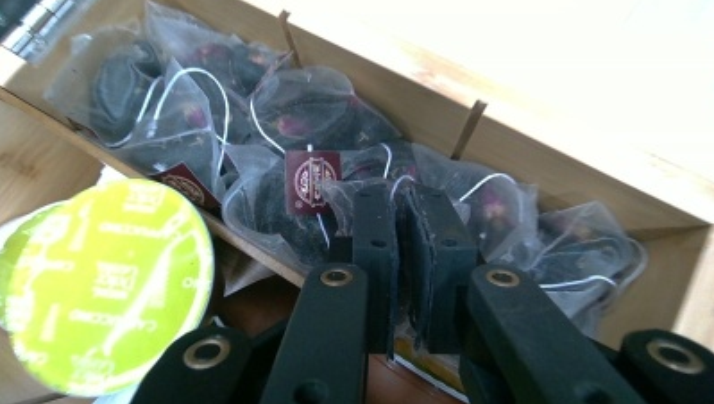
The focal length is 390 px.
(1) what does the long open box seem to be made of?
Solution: it looks like it's made of wood.
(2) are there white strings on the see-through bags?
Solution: yes, there are
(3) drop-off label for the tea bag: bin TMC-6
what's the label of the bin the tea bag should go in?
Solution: the tea bag should go in bin TMC-6.
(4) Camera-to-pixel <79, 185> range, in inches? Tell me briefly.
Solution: The estimated depth of pixel <79, 185> from the camera is 6.6in.
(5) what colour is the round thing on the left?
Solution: lime green
